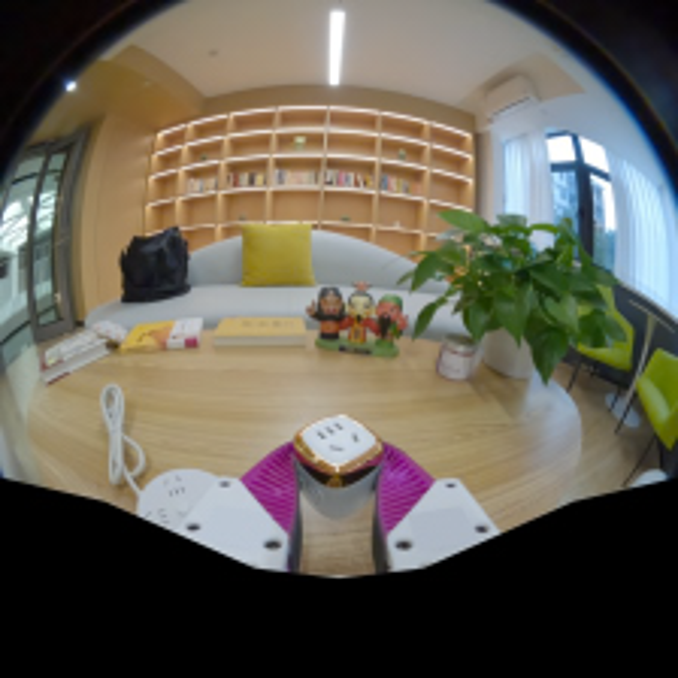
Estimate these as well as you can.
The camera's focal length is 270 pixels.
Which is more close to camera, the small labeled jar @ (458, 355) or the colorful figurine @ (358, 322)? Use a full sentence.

In this photo, of the small labeled jar @ (458, 355) and the colorful figurine @ (358, 322), the one closer to the camera is the small labeled jar.

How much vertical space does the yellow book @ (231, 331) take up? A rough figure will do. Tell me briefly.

As it sits, the yellow book @ (231, 331) is 28 millimeters tall.

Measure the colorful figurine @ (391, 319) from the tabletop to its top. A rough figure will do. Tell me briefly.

The colorful figurine @ (391, 319) rises 111 millimeters from the tabletop.

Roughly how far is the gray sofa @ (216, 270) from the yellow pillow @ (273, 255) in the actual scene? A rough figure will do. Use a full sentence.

Going straight from the gray sofa @ (216, 270) to the yellow pillow @ (273, 255) covers 358 millimeters.

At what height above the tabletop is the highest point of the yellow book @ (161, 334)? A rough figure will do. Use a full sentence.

Measured up from the tabletop, the highest point of the yellow book @ (161, 334) is at 24 millimeters.

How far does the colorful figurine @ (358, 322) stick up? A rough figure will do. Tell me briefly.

The colorful figurine @ (358, 322) stands 128 millimeters high.

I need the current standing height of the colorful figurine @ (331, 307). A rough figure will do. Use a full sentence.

In this pose, the height of the colorful figurine @ (331, 307) is 114 millimeters.

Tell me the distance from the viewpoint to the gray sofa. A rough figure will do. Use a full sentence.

From the viewpoint of this photo, the gray sofa is 1358 millimeters away.

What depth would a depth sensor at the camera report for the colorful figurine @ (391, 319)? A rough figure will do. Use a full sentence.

The camera sees the colorful figurine @ (391, 319) at a depth of 518 millimeters.

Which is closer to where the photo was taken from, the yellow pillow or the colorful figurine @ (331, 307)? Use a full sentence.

Between the yellow pillow and the colorful figurine @ (331, 307), the one that comes first in depth is the colorful figurine.

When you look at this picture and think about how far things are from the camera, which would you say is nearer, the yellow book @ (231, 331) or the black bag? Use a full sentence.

Checking the yellow book @ (231, 331) against the black bag, the one with less depth is the yellow book.

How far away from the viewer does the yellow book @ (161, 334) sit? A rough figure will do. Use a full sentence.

From the viewpoint of this photo, the yellow book @ (161, 334) is 507 millimeters away.

